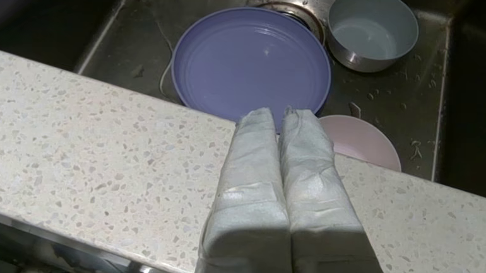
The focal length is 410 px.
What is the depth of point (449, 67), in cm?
53.7
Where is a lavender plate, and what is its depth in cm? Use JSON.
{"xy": [252, 63], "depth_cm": 52.7}
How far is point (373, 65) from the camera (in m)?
0.51
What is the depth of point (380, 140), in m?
0.45
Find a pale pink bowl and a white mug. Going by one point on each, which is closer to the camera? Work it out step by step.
Pale pink bowl: pixel (367, 140), depth ≈ 45.6 cm
White mug: pixel (371, 29), depth ≈ 56.3 cm
Depths: 45.6 < 56.3
Closer: pale pink bowl
